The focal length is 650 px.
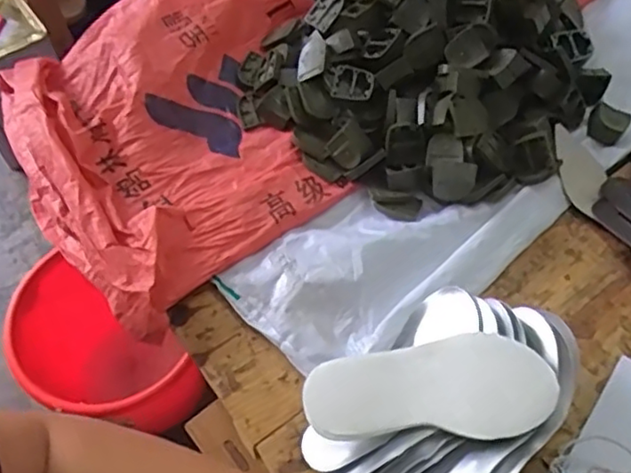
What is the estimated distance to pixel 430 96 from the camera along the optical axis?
33.32 inches

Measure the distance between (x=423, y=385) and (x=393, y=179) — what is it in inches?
11.48

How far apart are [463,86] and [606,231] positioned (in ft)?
0.861

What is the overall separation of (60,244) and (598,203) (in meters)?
0.730

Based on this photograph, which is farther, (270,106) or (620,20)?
(620,20)

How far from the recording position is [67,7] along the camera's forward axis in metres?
1.802

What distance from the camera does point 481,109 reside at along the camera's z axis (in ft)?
2.765

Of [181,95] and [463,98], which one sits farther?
[181,95]

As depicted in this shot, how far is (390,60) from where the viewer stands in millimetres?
876

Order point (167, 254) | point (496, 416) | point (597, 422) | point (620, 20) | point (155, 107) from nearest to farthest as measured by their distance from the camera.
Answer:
point (496, 416) → point (597, 422) → point (167, 254) → point (155, 107) → point (620, 20)

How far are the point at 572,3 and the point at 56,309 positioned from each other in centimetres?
109.6

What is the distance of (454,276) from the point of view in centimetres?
76.2

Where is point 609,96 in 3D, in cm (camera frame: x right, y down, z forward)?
(43.4, -20.7, 95.3)

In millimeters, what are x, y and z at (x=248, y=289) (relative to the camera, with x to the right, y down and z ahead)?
(-80, 63, 770)

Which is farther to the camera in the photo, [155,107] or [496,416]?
[155,107]

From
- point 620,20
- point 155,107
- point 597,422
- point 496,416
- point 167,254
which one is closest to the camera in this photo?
point 496,416

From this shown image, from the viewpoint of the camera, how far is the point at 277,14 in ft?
3.353

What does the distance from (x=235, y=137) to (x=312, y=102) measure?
0.388 feet

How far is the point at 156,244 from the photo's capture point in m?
0.755

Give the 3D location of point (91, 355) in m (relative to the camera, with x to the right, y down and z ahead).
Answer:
(-0.479, 0.254, 1.385)

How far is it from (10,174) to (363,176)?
126.7cm

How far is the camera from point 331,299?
2.480ft

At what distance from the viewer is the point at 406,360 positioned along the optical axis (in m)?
0.656
